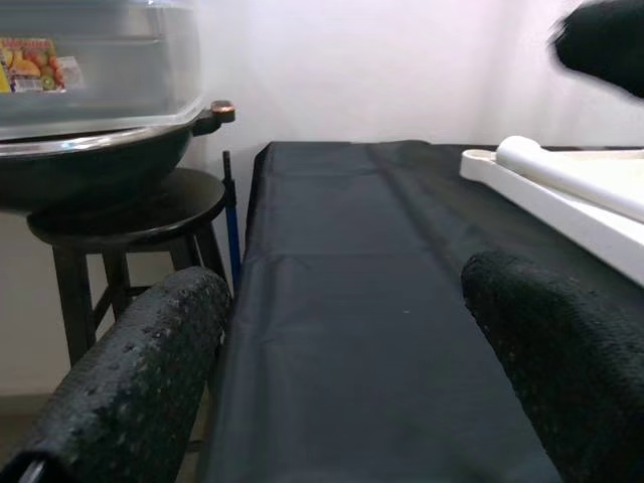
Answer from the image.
**Question:** Is point <478, 174> nearer the camera than point <525, 380>, or is it the reverse?
**Answer:** Point <525, 380>.

**Question:** Tell me if point <522, 294> is beyond 20 cm from the camera. Yes or no?
**Answer:** No.

**Question:** Quick one: depth of point <428, 65>?
**Answer:** 77.2 cm.

